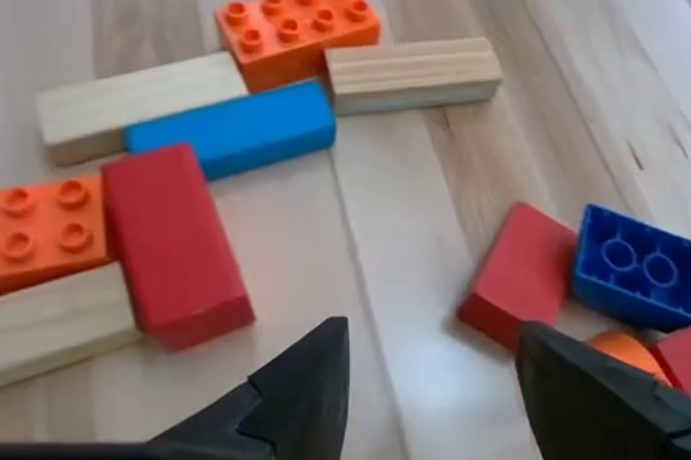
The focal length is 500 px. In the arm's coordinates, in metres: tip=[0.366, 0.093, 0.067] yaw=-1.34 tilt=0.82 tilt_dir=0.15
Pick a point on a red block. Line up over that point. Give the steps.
Red block: pixel (188, 296)
Spot straight below the gripper: (399, 398)
Offset right in the picture ≈ -0.067 m
Offset up in the picture ≈ 0.022 m
Picture right, in the arm's axes = (cos(yaw), sin(yaw)) = (cos(-1.34), sin(-1.34)) = (0.229, -0.973)
Picture up, in the arm's axes = (-sin(yaw), cos(yaw)) = (0.973, 0.229)
Move = offset right · picture right + offset up · picture up = -0.067 · (0.229, -0.973) + 0.022 · (0.973, 0.229) = (0.006, 0.070) m
New position = tip + move = (0.366, 0.093) + (0.006, 0.070) = (0.372, 0.163) m
Length of the move = √(0.006² + 0.070²) = 0.070 m
Lined up already (within 0.02 m)? 0.070 ≥ 0.02, so no
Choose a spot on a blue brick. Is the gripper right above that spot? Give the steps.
Blue brick: pixel (270, 126)
Spot straight below the gripper: (399, 398)
Offset right in the picture ≈ -0.053 m
Offset up in the picture ≈ 0.097 m
Picture right, in the arm's axes = (cos(yaw), sin(yaw)) = (cos(-1.34), sin(-1.34)) = (0.229, -0.973)
Picture up, in the arm's axes = (-sin(yaw), cos(yaw)) = (0.973, 0.229)
Move = offset right · picture right + offset up · picture up = -0.053 · (0.229, -0.973) + 0.097 · (0.973, 0.229) = (0.082, 0.074) m
New position = tip + move = (0.366, 0.093) + (0.082, 0.074) = (0.448, 0.167) m
Length of the move = √(0.082² + 0.074²) = 0.110 m
Lined up (within 0.02 m)? 0.110 ≥ 0.02, so no
